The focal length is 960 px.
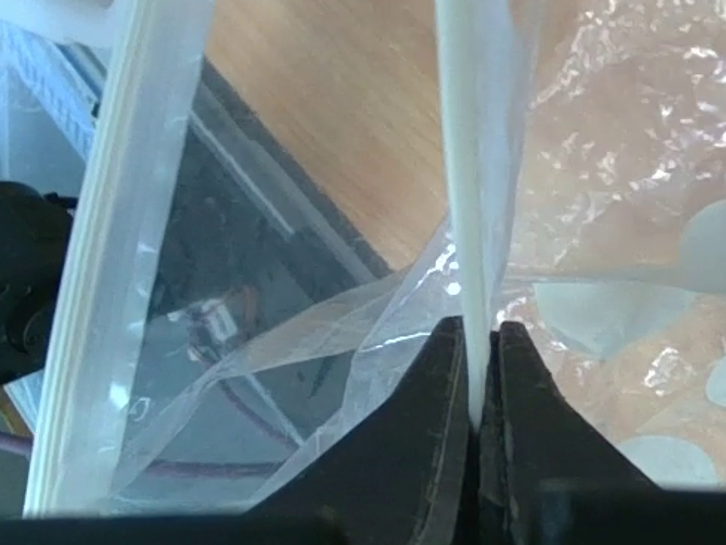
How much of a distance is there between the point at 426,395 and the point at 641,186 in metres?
0.209

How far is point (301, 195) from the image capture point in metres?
0.473

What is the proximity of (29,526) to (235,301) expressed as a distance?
47.1cm

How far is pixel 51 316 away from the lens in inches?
17.58

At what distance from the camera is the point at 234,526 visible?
0.036 meters

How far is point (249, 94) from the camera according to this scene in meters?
0.477

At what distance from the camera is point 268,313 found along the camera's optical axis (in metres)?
0.505

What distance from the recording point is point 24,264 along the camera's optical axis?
439 millimetres

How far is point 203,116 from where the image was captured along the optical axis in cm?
50.7

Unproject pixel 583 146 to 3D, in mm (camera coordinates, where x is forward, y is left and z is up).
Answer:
(309, -73, 42)

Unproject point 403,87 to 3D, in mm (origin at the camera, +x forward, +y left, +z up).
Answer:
(383, -17, 74)

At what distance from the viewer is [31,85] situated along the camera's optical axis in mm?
681

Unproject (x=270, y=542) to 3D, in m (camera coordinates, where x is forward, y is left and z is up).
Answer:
(0.036, 0.003, -0.010)

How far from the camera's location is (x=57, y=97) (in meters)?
0.654

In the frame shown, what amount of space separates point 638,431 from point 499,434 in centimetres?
25.0
